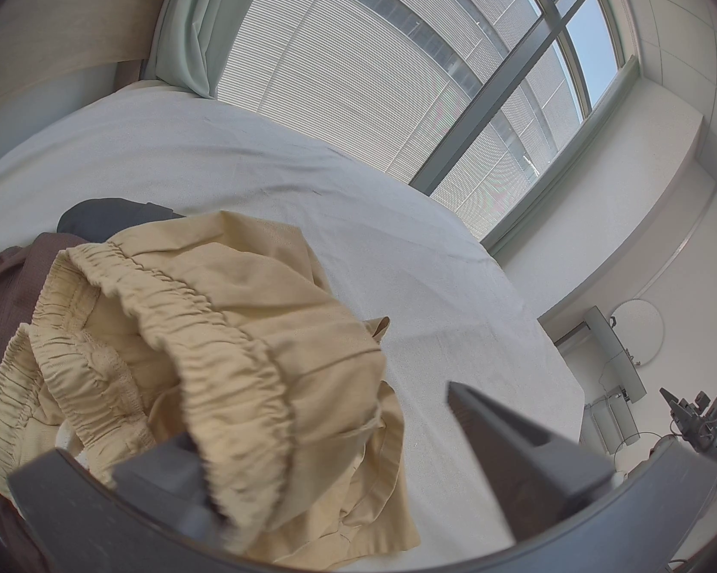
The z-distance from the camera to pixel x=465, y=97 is 98 cm.
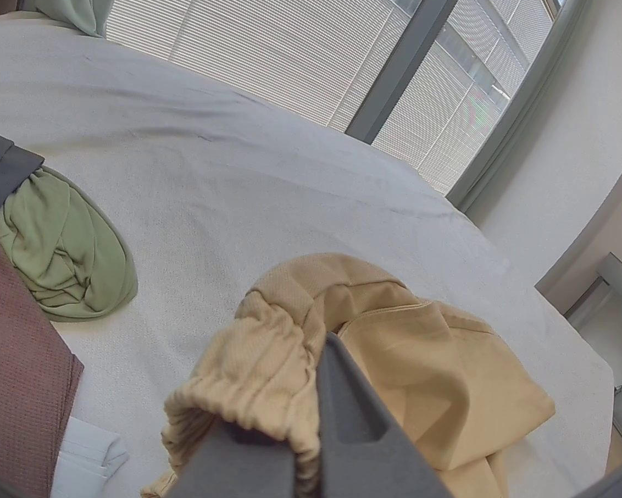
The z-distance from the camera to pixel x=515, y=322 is 58 cm.
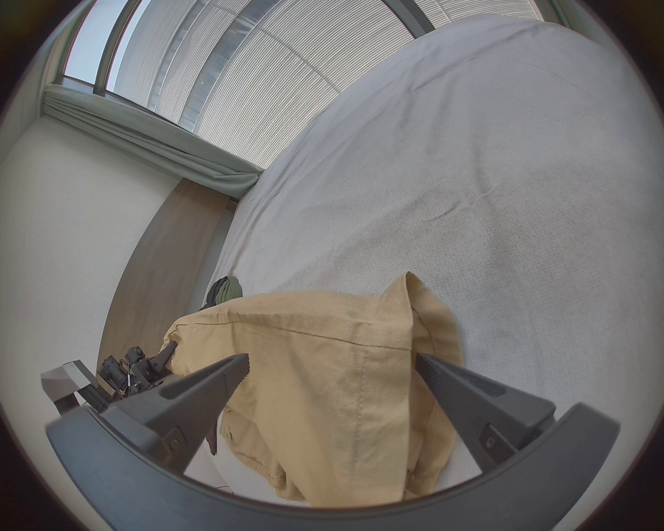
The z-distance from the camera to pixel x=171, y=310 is 71 cm.
